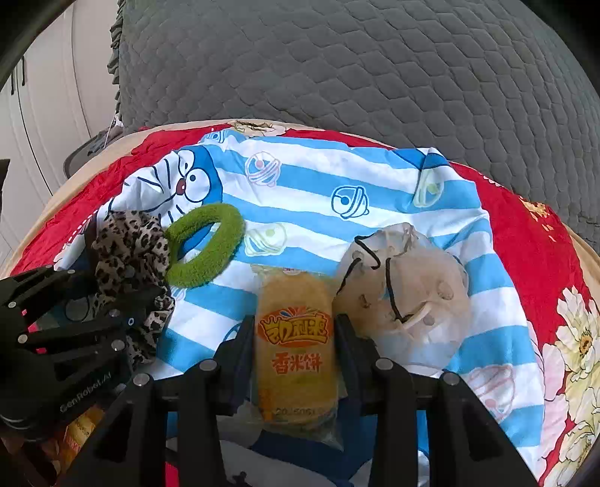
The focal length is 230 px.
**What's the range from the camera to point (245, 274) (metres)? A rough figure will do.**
0.16 m

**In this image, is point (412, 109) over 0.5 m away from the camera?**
no

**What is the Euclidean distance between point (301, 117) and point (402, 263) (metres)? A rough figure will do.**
0.39 m

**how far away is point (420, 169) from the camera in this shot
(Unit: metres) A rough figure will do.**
0.17 m

